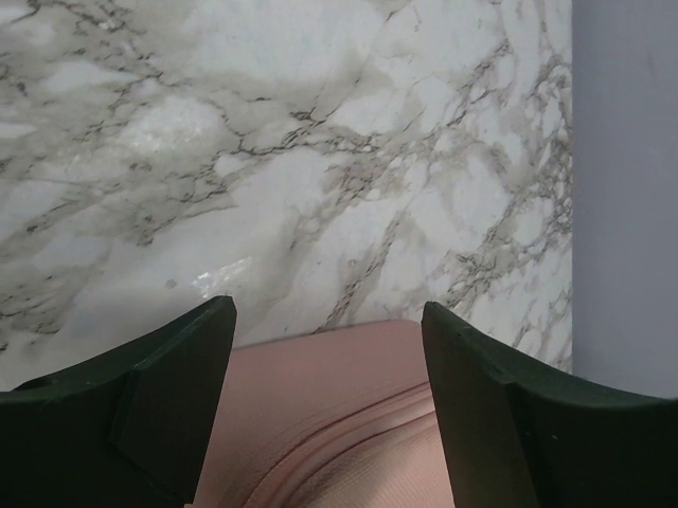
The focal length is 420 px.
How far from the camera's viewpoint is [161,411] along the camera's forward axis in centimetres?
9.1

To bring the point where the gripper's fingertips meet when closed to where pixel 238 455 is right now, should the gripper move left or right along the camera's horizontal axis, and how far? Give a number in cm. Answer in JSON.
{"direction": "left", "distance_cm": 2.7}

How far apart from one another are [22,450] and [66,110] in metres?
0.132

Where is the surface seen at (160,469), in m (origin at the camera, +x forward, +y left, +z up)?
(0.091, 0.040, -0.047)

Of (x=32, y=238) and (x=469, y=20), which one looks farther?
(x=469, y=20)

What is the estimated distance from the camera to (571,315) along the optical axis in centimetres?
62.2

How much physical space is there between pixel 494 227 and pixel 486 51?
0.154 meters

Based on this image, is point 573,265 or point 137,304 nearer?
point 137,304

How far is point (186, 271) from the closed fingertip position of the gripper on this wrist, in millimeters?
74

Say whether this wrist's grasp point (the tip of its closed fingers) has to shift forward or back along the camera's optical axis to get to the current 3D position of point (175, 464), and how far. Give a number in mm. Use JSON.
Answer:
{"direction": "back", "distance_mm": 50}

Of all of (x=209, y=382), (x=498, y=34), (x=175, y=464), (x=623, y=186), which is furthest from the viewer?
(x=623, y=186)

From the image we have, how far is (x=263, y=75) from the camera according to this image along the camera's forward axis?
199mm

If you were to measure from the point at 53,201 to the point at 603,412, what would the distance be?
170 mm

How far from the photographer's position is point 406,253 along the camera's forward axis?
30.1 cm

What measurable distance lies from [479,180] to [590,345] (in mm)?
450

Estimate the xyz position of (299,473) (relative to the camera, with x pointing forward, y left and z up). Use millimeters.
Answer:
(126, 13, -65)

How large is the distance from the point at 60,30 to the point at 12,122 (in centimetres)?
3.6

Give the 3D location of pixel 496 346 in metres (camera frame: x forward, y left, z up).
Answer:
(0.098, -0.037, -0.021)

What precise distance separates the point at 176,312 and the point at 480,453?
0.466 ft

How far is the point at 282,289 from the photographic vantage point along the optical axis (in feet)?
0.736

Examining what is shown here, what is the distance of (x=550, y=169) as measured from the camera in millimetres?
483

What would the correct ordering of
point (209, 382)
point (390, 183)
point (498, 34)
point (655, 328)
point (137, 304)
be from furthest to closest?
point (655, 328) → point (498, 34) → point (390, 183) → point (137, 304) → point (209, 382)

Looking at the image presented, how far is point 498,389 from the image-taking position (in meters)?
0.078

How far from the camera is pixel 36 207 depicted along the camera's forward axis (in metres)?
0.143

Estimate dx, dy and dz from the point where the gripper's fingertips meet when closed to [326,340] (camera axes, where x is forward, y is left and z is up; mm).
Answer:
(86, 2, -27)

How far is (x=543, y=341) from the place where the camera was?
0.545 metres

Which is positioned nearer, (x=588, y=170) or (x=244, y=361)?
(x=244, y=361)
